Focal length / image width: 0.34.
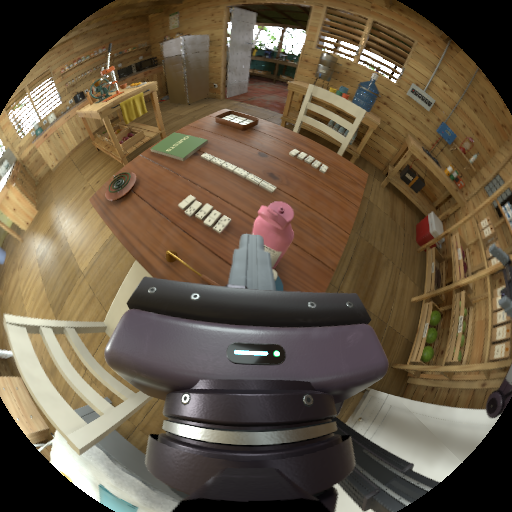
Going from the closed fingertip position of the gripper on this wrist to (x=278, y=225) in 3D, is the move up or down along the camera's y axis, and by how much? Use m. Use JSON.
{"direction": "up", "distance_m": 0.027}

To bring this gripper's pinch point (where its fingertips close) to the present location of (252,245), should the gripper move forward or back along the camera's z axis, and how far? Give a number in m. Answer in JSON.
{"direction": "back", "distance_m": 0.023}

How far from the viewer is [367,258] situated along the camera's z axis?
4.415 ft

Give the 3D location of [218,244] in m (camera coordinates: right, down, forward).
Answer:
(-0.095, -0.029, 0.438)

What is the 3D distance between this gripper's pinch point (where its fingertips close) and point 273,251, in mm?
168

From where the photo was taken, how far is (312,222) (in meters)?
0.497

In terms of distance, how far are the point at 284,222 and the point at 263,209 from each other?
31 millimetres

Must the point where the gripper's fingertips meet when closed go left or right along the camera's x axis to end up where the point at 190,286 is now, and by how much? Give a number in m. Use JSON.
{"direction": "left", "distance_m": 0.025}

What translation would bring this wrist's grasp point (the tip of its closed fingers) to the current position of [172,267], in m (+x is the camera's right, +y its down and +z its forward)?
(-0.202, 0.040, 0.238)

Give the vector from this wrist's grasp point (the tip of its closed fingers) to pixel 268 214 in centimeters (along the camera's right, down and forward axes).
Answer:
(2.0, -3.9, 4.6)

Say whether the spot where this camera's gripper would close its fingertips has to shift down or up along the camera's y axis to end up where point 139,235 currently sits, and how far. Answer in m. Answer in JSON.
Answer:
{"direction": "up", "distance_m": 0.047}

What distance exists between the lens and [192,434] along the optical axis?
2.4cm

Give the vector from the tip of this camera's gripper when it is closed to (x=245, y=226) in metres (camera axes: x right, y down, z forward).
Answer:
(-0.024, -0.068, 0.303)

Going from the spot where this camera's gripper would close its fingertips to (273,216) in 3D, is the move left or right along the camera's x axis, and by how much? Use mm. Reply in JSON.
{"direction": "right", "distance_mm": 26}

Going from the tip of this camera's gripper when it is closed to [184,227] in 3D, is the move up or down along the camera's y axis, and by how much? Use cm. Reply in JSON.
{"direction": "up", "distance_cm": 6.6}

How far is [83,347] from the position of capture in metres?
0.323

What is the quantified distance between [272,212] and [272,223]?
0.028m

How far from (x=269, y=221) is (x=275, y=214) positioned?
0.027 meters

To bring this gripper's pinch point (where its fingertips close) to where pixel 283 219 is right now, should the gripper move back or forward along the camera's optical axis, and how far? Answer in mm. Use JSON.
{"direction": "forward", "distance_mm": 50}

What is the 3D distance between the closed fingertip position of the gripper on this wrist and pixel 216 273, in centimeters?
26.7
